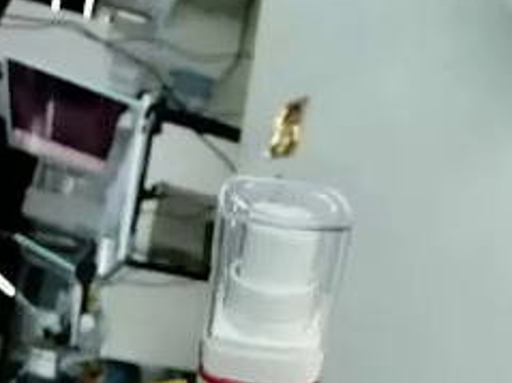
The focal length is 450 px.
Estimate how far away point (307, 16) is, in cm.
51.4
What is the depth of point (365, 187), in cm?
31.8
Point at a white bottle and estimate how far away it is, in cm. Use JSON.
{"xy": [279, 230], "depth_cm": 8.6}
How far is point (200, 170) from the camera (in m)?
1.91
